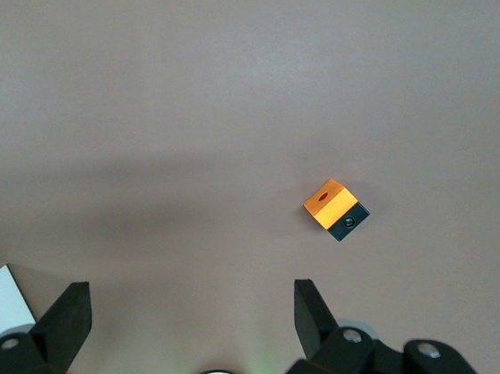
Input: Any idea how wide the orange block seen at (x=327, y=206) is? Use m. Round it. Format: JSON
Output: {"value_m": 0.07}
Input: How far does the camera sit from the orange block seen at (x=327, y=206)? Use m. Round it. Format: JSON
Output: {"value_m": 0.57}
